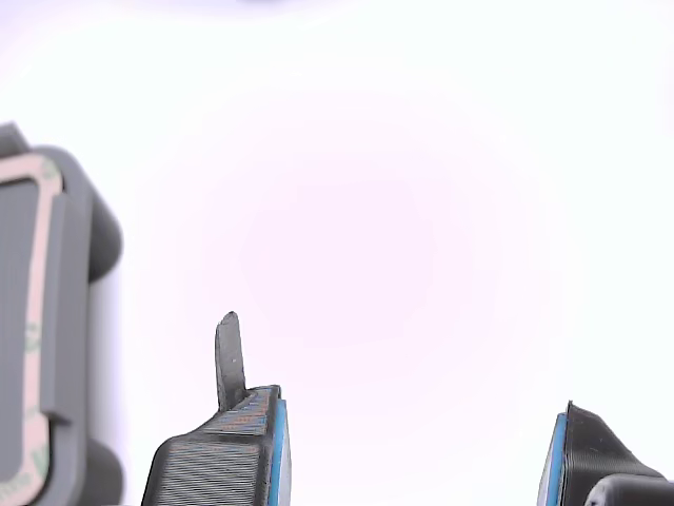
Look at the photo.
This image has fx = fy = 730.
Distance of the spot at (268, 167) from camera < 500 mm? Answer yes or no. yes
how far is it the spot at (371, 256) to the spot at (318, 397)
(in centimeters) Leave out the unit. 6.9
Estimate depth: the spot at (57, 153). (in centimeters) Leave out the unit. 29.8
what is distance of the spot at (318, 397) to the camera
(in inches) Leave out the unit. 11.7
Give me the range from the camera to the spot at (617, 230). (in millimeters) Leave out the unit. 323
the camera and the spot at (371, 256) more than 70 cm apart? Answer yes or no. no
